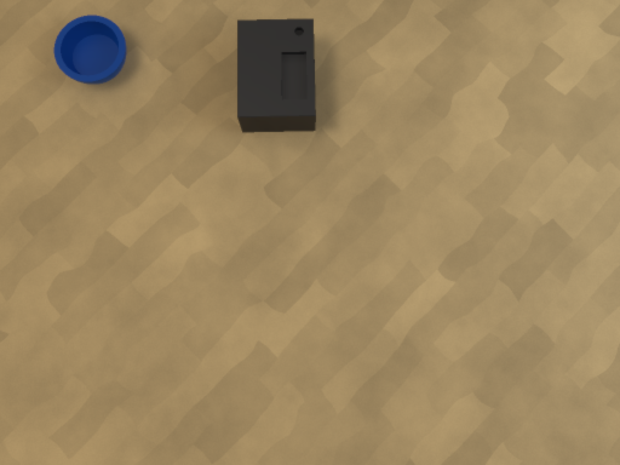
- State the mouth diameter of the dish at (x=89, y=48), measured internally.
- ~0.04 meters
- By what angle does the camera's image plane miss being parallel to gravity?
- ~80 degrees
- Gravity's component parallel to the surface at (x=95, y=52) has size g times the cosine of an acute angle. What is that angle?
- ~90 degrees
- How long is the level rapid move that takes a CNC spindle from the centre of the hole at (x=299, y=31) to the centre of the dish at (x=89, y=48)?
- ~0.15 meters
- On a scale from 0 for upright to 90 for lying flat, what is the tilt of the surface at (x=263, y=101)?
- ~90 degrees
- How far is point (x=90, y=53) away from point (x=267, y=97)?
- ~0.15 meters
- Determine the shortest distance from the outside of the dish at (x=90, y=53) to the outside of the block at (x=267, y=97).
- ~0.08 meters
